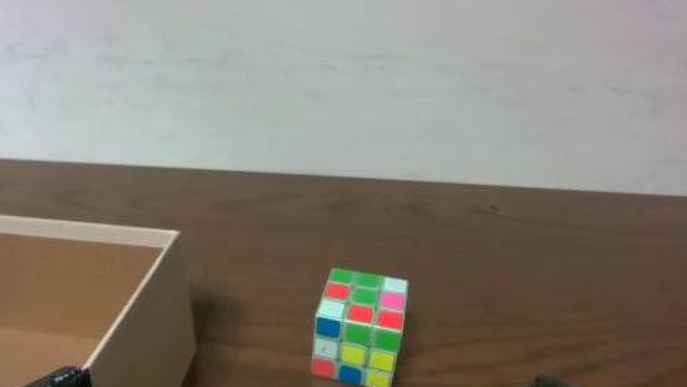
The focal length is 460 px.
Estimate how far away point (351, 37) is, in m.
0.536
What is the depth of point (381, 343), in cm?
28.5
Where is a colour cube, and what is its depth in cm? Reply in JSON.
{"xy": [359, 319], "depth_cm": 28.4}
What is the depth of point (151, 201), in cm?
54.8
